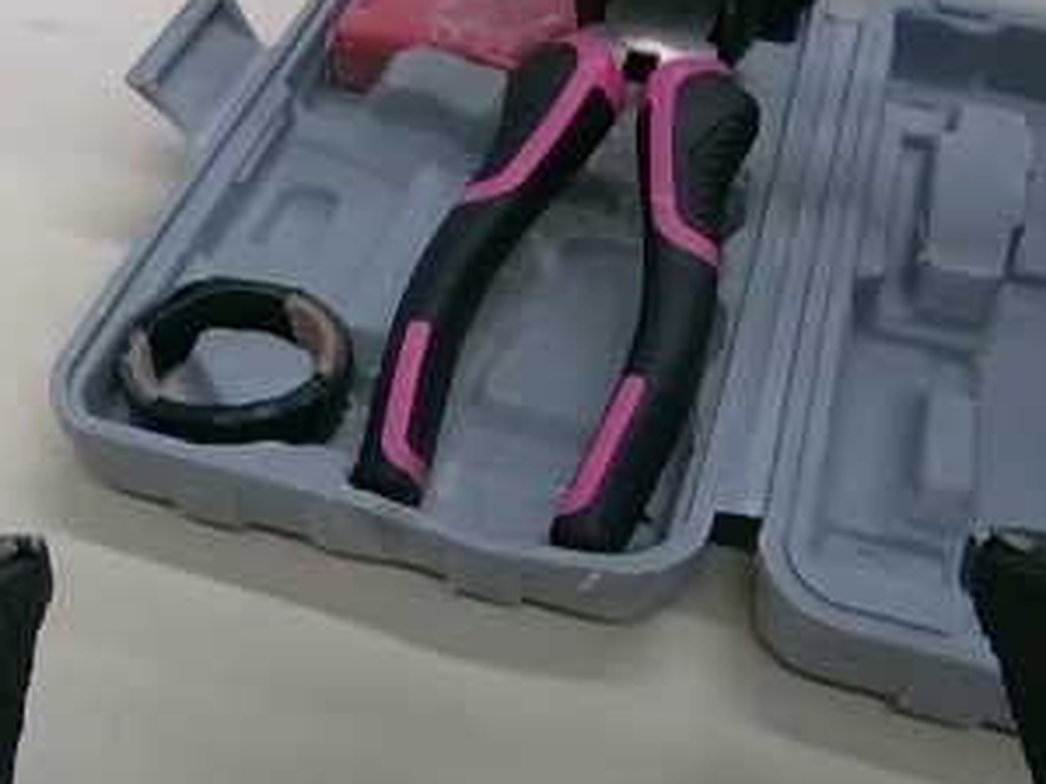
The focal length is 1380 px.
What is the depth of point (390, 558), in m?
0.234
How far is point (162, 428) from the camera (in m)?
0.246
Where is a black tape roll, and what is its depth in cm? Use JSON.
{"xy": [250, 306], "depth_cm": 26.7}
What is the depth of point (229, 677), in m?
0.226
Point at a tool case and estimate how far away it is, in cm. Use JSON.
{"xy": [925, 383], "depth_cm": 25.9}
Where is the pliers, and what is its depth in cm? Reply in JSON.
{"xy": [645, 40], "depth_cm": 26.5}
